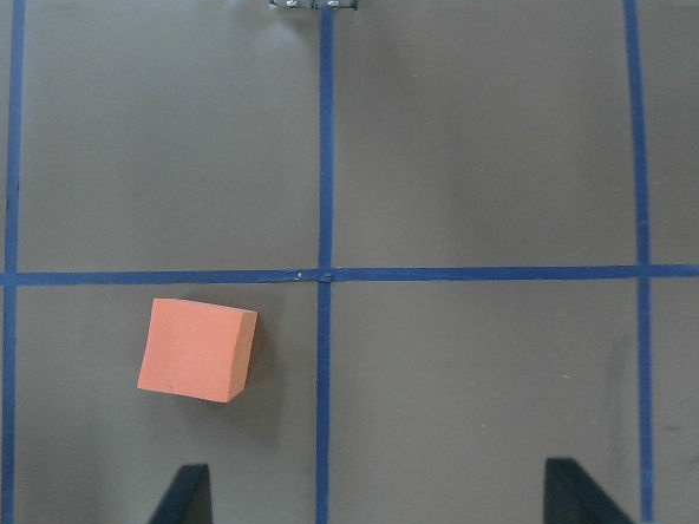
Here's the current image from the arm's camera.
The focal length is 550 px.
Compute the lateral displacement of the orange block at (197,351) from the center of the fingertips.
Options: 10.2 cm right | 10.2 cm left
10.2 cm left

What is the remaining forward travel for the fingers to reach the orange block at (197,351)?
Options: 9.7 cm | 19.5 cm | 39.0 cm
19.5 cm

